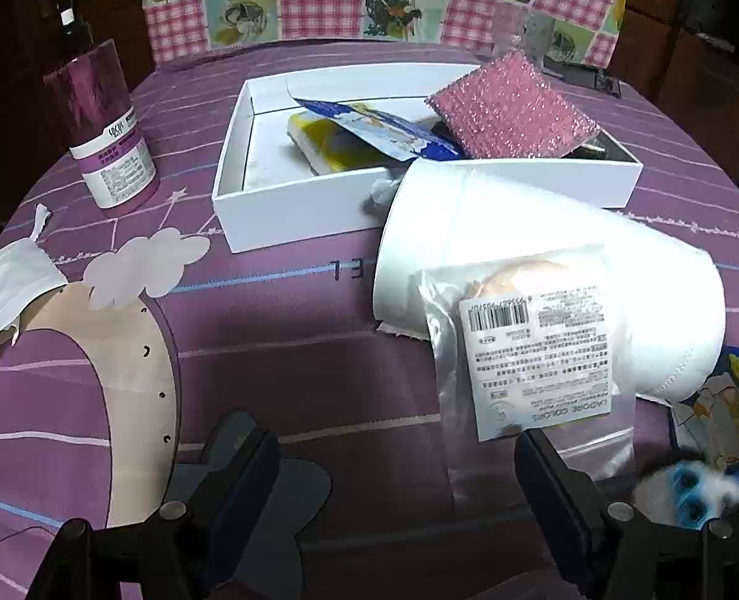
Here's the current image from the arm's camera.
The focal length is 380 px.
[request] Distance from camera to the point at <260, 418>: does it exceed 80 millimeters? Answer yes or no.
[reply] Yes.
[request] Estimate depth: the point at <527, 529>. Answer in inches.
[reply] Approx. 4.4 inches.
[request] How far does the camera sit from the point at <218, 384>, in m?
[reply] Approx. 0.154 meters.
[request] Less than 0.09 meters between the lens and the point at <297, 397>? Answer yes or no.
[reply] No.
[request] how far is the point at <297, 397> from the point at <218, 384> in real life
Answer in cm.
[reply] Approx. 3.7 centimeters.
